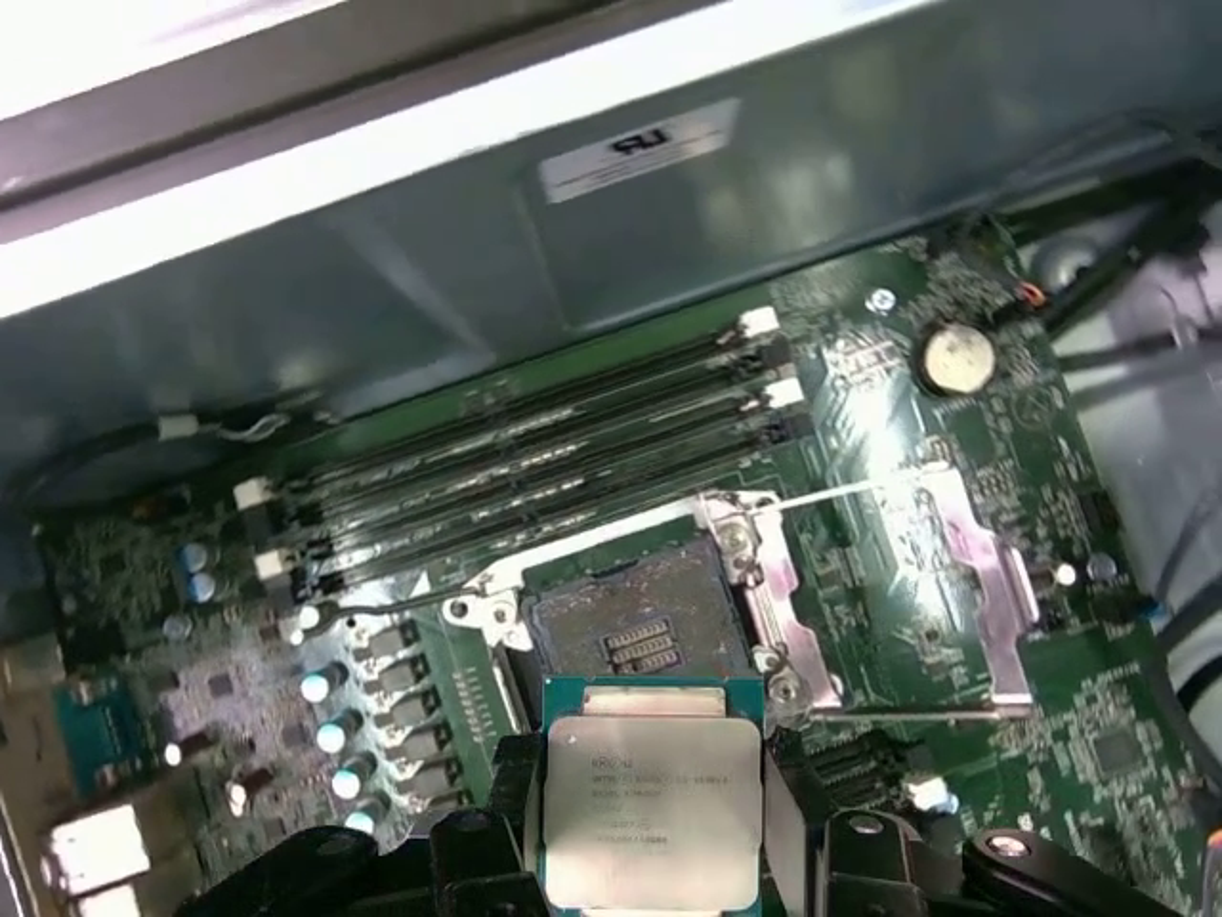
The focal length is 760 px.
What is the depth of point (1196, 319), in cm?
23.7
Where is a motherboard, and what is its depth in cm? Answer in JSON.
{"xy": [816, 482], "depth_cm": 22.1}
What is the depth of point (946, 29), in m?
0.107
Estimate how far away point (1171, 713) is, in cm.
20.8
